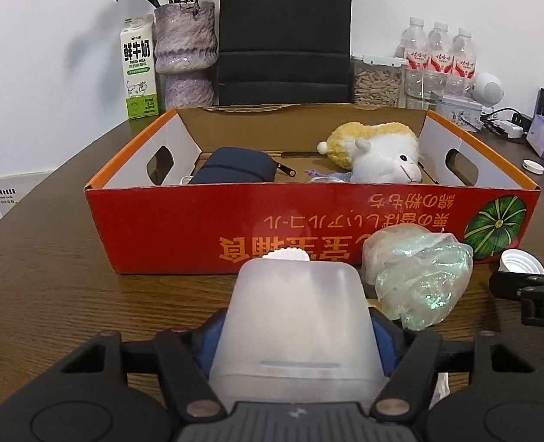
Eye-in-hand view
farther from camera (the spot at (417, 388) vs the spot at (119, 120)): the spot at (119, 120)
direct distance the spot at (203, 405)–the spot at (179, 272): 0.17 metres
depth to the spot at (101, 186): 0.20 metres
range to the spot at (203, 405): 0.06 metres
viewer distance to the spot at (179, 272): 0.23 metres
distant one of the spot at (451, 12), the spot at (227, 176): the spot at (451, 12)
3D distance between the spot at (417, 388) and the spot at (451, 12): 0.83 metres
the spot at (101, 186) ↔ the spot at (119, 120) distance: 0.70 metres
